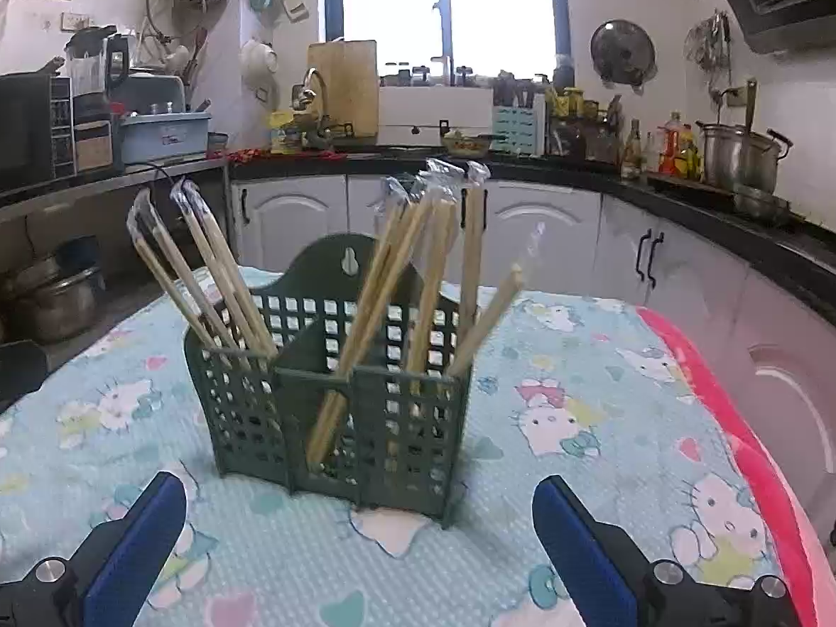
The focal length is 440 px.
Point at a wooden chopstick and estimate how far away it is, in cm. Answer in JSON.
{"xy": [514, 282], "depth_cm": 17.1}
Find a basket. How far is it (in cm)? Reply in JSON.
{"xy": [392, 456], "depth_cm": 25.3}
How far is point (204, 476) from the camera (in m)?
0.30
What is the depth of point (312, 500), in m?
0.28
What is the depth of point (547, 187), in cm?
117.0
